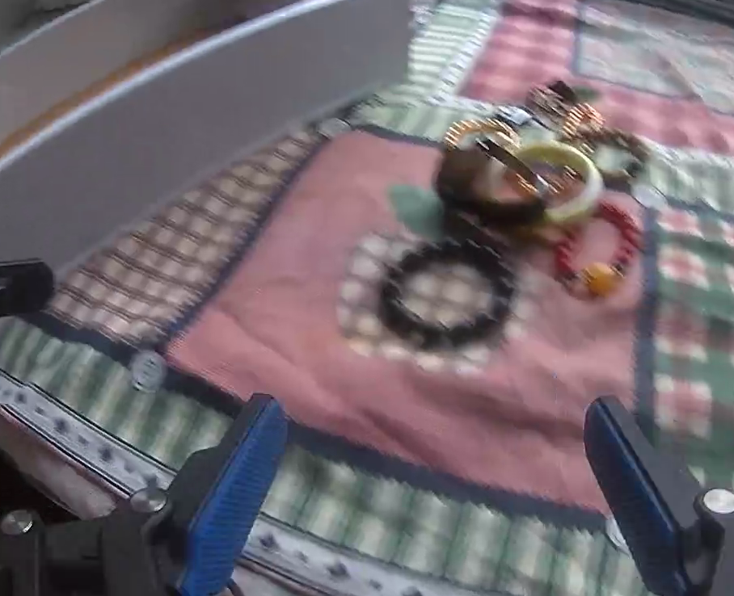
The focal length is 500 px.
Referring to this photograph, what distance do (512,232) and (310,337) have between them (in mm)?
139

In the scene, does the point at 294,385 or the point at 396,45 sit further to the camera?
the point at 396,45

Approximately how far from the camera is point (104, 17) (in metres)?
0.45

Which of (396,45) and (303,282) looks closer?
(303,282)

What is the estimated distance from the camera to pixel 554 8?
0.50 meters

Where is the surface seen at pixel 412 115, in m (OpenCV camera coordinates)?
(0.035, -0.149, 0.385)

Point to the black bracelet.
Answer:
[447,296]

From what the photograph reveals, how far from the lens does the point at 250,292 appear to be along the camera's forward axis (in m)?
0.29

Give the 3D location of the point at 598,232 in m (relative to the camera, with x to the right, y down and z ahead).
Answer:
(0.147, -0.041, 0.291)

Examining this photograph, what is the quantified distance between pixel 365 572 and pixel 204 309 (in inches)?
6.62

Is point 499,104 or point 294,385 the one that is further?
point 499,104

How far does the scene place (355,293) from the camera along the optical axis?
28.1cm

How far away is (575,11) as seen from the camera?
49.5cm

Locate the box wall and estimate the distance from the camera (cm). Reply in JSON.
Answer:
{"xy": [158, 127], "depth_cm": 29.6}

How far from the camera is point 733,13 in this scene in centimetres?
46.3

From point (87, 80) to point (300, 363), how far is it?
484 millimetres

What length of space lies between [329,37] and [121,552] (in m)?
0.36

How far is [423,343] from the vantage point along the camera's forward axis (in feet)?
0.83

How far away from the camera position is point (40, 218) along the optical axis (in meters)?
0.27
